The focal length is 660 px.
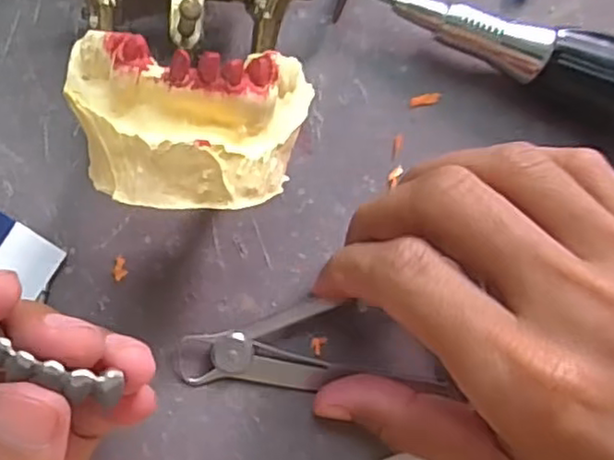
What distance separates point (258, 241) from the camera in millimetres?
221

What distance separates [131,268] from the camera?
0.208 m

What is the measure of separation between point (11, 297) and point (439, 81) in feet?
0.570

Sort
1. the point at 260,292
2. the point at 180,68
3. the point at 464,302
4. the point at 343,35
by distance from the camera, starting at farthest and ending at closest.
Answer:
the point at 343,35 → the point at 260,292 → the point at 464,302 → the point at 180,68

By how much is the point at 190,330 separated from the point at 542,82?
0.473 feet

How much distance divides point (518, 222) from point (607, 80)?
88 millimetres

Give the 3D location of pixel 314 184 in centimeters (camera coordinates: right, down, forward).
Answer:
(0.1, -1.4, 23.0)

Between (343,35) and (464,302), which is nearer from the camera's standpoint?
(464,302)

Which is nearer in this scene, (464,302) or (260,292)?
(464,302)

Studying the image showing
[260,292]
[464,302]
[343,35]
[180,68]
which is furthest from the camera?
[343,35]

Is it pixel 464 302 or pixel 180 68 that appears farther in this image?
pixel 464 302

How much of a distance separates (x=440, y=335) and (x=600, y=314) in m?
0.035

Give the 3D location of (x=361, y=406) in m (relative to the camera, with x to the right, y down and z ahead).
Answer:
(0.016, 0.054, 0.201)

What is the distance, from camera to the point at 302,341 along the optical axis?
8.56 inches

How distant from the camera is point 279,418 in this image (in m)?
0.211

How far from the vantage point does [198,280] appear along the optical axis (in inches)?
8.37

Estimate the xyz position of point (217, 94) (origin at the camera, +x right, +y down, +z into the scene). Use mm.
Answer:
(-20, -29, 146)

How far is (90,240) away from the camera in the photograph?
20.6cm

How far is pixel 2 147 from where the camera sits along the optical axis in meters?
0.206

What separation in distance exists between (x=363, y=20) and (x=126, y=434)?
16.3 cm

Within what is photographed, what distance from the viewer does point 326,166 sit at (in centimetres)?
23.3

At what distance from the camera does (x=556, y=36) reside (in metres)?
0.238
